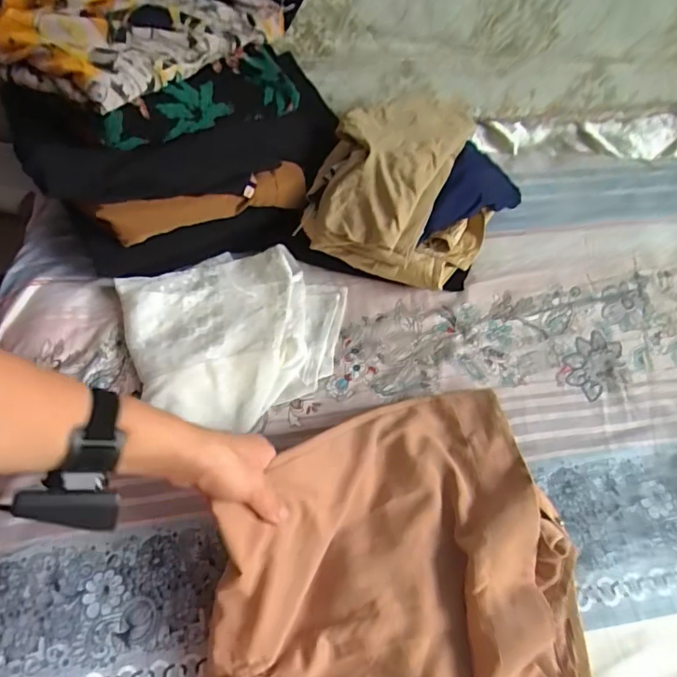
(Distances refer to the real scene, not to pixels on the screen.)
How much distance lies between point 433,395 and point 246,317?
247mm

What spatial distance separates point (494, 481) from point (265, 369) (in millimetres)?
281

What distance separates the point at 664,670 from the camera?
19.11 inches

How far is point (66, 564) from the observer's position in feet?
1.684

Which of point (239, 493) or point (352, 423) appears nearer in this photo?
point (239, 493)

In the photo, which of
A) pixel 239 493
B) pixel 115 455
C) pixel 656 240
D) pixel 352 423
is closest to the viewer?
pixel 115 455

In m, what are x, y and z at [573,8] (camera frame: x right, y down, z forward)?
(0.327, -0.458, 0.727)

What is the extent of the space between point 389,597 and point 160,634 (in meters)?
0.218

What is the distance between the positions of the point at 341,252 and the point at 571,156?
0.449 metres

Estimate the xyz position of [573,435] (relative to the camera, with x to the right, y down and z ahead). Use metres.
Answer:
(0.266, 0.110, 0.596)

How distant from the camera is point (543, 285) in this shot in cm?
70.4

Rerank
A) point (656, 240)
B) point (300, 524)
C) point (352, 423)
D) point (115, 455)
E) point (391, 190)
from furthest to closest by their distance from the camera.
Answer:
point (656, 240) → point (391, 190) → point (352, 423) → point (300, 524) → point (115, 455)

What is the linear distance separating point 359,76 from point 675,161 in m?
0.517

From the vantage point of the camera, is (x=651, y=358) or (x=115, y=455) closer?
(x=115, y=455)

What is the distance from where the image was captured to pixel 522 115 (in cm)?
83.7

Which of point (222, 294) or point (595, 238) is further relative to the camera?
point (595, 238)

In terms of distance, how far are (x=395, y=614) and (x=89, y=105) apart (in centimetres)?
57.6

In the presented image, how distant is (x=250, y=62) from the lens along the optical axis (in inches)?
24.96

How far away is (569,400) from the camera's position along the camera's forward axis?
619 millimetres

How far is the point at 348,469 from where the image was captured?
52.3 centimetres

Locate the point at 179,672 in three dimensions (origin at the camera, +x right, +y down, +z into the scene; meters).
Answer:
(-0.145, 0.304, 0.479)

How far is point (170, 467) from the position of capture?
394 mm

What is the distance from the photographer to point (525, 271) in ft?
2.344
